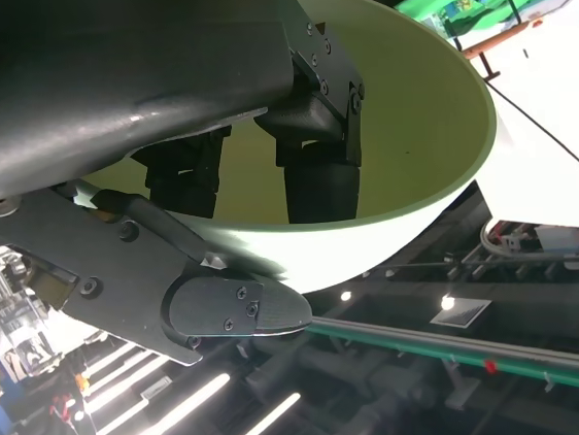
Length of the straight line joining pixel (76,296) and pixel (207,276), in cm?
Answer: I get 3.1 cm.
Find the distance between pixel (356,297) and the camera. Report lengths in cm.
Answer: About 559.7 cm from the camera.
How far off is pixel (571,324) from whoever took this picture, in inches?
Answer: 140.5 in, roughly.
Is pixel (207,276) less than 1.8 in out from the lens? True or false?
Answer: false
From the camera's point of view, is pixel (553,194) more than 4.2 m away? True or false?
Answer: false
